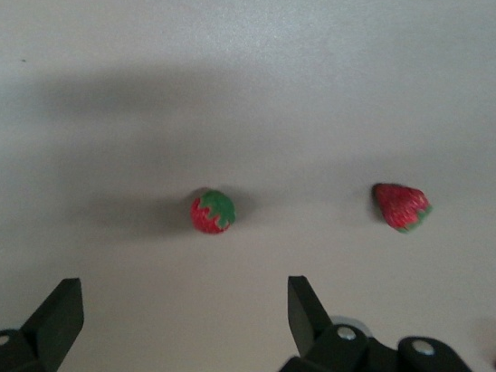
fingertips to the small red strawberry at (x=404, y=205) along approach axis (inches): 3.2
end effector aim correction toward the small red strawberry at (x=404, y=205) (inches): right by 5.8; up by 0.6
